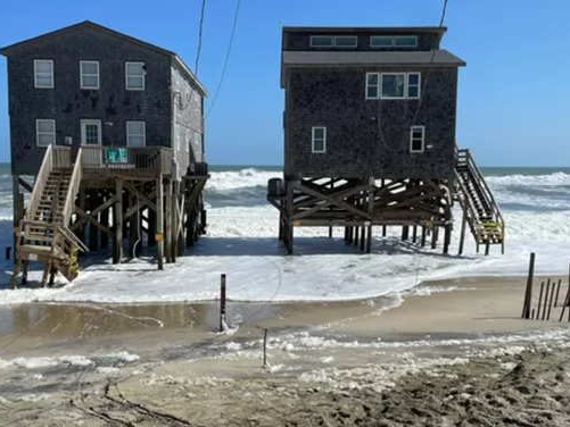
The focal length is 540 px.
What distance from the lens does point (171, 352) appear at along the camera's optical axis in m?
11.5

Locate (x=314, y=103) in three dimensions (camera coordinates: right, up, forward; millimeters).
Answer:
(1341, 4981, 24507)

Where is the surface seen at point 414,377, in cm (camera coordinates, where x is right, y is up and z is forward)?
(222, -281, 925)

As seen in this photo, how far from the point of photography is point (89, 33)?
22.3m

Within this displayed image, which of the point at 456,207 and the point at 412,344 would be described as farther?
the point at 456,207

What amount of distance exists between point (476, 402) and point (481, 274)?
47.6 ft

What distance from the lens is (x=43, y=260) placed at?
1754 centimetres

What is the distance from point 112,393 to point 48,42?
1796 cm

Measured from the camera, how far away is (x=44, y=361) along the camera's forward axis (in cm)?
1080

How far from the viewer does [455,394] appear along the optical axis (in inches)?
328

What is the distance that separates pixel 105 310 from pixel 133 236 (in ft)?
31.2

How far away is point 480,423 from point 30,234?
1547cm

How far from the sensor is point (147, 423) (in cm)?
753

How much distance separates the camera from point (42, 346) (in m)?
12.0

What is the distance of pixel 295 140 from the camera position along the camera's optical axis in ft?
81.0

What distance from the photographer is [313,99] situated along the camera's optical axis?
24476 mm

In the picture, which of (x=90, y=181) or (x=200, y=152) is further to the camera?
(x=200, y=152)

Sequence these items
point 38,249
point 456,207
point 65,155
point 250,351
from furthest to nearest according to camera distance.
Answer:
1. point 456,207
2. point 65,155
3. point 38,249
4. point 250,351

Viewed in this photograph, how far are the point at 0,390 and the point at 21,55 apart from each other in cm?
1709

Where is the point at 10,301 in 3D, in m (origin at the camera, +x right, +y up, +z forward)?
(-8.24, -2.65, 16.19)

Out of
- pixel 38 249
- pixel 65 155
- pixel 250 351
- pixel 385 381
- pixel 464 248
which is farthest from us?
pixel 464 248

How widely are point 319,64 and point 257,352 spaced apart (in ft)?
52.4

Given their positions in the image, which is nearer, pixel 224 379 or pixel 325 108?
pixel 224 379
